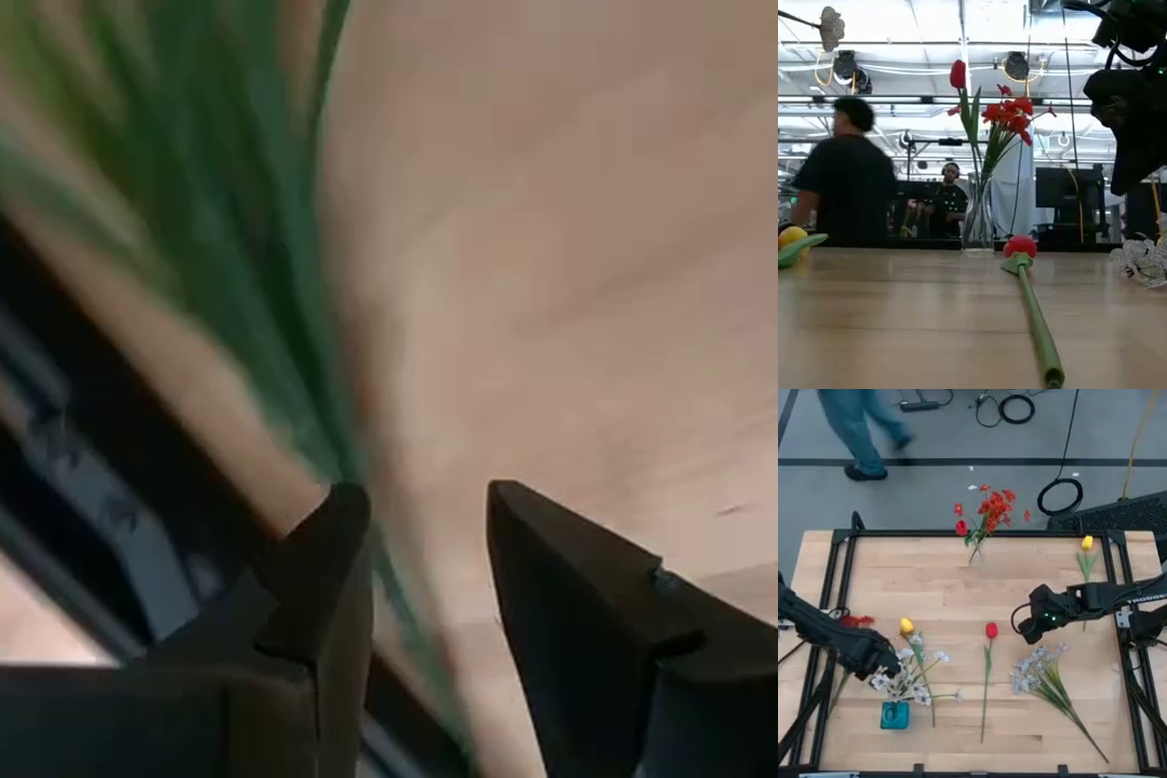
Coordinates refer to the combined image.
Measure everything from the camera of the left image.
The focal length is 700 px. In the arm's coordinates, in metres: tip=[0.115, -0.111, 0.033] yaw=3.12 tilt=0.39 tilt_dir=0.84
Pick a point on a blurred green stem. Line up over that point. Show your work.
Blurred green stem: at (407, 627)
Where the gripper would land: (470, 344)
Error right in the picture ≈ -0.010 m
Error up in the picture ≈ -0.102 m
Picture right, in the arm's axes = (cos(yaw), sin(yaw)) = (cos(3.12), sin(3.12)) = (-1.000, 0.022)
Picture up, in the arm's axes = (-sin(yaw), cos(yaw)) = (-0.022, -1.000)
Move = error right × picture right + error up × picture up = -0.010 × (-1.000, 0.022) + (-0.102) × (-0.022, -1.000) = (0.012, 0.102) m
Target = tip + move = (0.115, -0.111) + (0.012, 0.102) = (0.127, -0.009) m
Length of the move = √(0.012² + 0.102²) = 0.103 m
Lined up before moving (within 0.02 m)? 0.103 ≥ 0.02, so no
